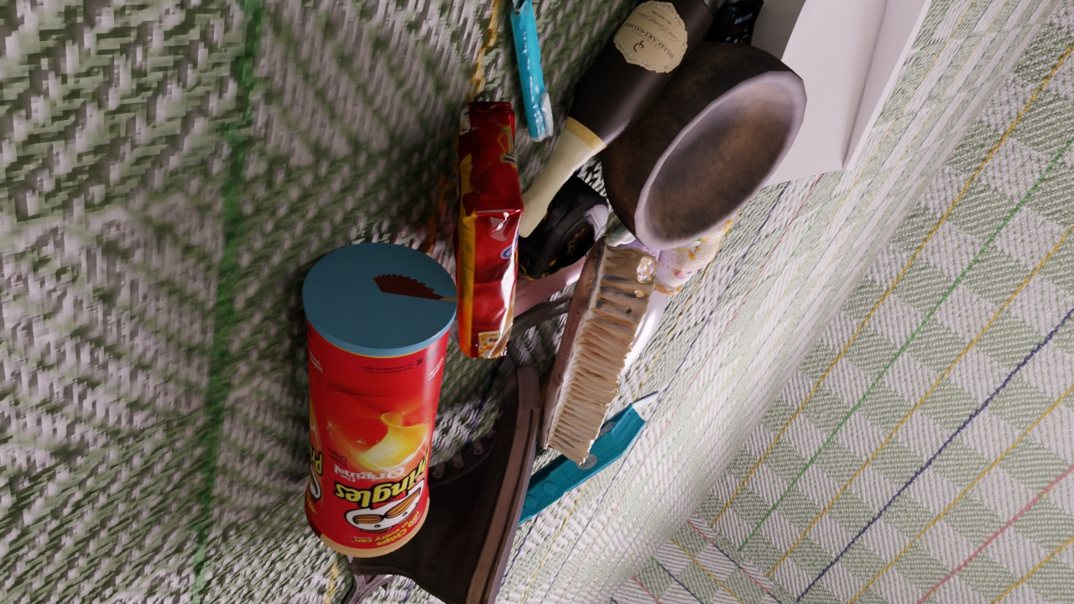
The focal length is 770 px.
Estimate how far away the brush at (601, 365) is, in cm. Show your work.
Edge pixels: (631, 246), (556, 450)
Actual size across the view ≈ 18.2 cm
Apparent size = √((631 - 556)² + (450 - 246)²) = 217 px
Depth = focal length · actual size / apparent size = 770 · 18.2 / 217 = 64.6 cm
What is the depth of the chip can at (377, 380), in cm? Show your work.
Edge pixels: (377, 243), (377, 556)
Actual size across the view ≈ 19.6 cm
Apparent size = 556 - 243 = 313 px
Depth = focal length · actual size / apparent size = 770 · 19.6 / 313 = 48.2 cm
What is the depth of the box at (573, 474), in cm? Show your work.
Edge pixels: (519, 521), (658, 393)
Actual size across the view ≈ 22.2 cm
Apparent size = √((658 - 519)² + (521 - 393)²) = 189 px
Depth = focal length · actual size / apparent size = 770 · 22.2 / 189 = 90.4 cm
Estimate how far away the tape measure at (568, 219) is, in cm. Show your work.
Edge pixels: (592, 187), (519, 276)
Actual size across the view ≈ 8.4 cm
Apparent size = √((592 - 519)² + (276 - 187)²) = 115 px
Depth = focal length · actual size / apparent size = 770 · 8.4 / 115 = 56.2 cm
